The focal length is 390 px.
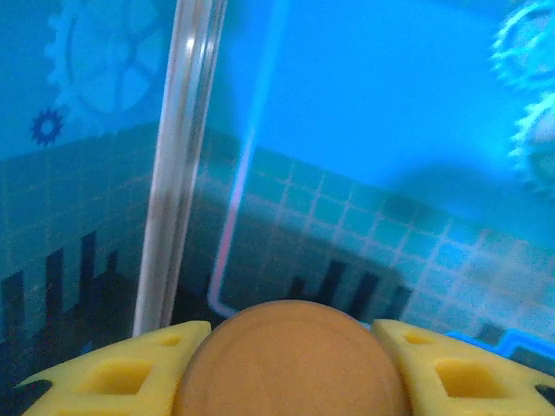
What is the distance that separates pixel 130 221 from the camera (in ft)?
1.511

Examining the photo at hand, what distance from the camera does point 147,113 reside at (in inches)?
16.27

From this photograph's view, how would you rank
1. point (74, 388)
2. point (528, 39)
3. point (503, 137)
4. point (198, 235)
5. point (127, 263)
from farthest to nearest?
point (198, 235) → point (127, 263) → point (503, 137) → point (528, 39) → point (74, 388)

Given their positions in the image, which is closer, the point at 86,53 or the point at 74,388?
the point at 74,388

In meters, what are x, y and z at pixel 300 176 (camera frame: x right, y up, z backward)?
(0.027, 0.038, -0.463)

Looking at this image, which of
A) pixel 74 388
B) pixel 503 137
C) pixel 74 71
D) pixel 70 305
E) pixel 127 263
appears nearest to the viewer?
pixel 74 388

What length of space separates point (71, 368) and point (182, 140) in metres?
0.417

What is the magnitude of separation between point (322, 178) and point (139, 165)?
20.8cm

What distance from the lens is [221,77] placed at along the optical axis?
446 millimetres

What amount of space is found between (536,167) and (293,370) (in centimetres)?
41.4

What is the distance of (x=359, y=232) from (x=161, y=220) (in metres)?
0.250

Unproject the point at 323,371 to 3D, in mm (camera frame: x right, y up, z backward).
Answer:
(8, -28, -68)

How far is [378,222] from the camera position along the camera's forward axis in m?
0.454

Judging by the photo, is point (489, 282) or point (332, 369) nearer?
point (332, 369)

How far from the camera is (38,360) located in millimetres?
396

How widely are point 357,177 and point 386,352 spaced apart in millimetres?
382

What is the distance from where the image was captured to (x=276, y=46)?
416 mm

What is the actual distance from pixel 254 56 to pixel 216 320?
0.375 meters

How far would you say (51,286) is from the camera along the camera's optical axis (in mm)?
373

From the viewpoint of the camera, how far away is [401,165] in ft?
1.389

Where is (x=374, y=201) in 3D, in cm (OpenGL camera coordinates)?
(11.2, 0.8, -44.6)

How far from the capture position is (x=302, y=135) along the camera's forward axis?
1.456 ft

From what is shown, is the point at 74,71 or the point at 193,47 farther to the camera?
the point at 193,47
